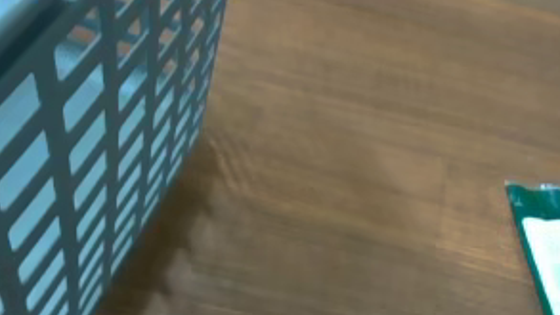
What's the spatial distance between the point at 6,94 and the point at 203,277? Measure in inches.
10.5 inches
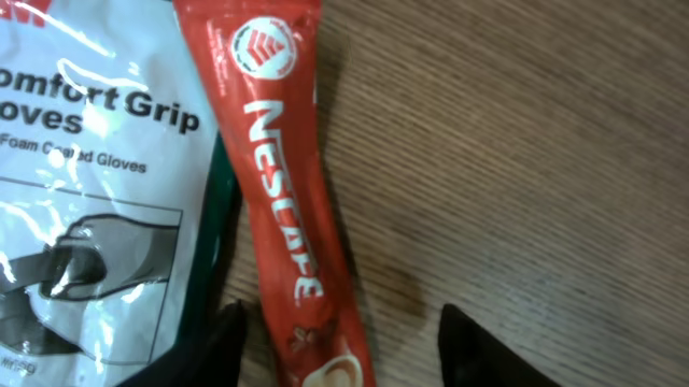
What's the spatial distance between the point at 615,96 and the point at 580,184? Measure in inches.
1.2 inches
